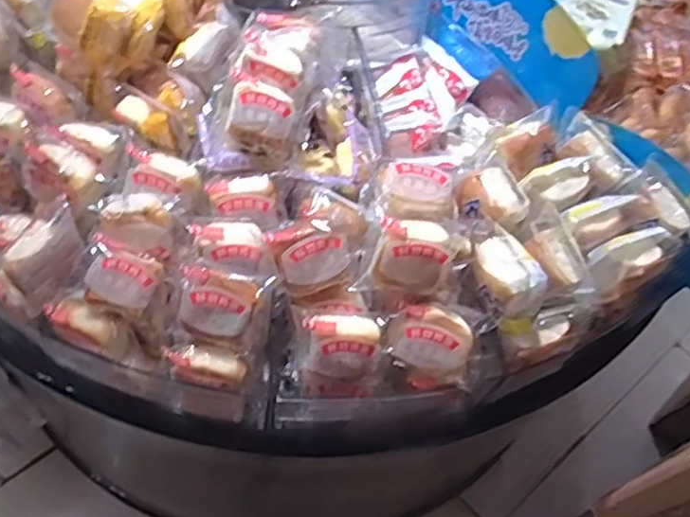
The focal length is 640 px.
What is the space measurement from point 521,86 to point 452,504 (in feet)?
3.15

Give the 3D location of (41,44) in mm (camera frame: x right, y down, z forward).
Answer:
(-399, -280, 832)

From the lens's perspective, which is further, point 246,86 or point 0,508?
point 0,508

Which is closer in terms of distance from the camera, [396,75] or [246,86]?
[246,86]

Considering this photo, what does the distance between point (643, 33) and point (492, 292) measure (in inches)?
27.30

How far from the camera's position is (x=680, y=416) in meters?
1.53

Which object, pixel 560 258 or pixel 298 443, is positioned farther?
pixel 298 443

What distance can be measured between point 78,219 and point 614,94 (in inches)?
29.65

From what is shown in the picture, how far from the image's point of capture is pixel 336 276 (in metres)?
0.75

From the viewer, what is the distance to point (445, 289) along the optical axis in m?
0.77

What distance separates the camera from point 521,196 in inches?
30.73

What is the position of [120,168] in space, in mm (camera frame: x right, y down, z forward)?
(-279, -111, 787)

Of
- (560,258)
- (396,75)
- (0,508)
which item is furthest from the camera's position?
(0,508)

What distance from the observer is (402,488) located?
51.75 inches

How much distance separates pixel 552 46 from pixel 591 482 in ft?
4.26

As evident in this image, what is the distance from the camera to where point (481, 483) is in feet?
4.77

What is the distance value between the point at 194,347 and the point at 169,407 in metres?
0.16

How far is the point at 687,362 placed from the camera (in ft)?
5.84

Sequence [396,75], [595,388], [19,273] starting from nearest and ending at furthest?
[19,273]
[396,75]
[595,388]

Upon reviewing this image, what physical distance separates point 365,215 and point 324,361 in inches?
7.12

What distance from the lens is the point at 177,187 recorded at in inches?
30.23

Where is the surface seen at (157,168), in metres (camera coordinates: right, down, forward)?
(-0.227, -0.108, 0.768)

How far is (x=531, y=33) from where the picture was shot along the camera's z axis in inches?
33.80
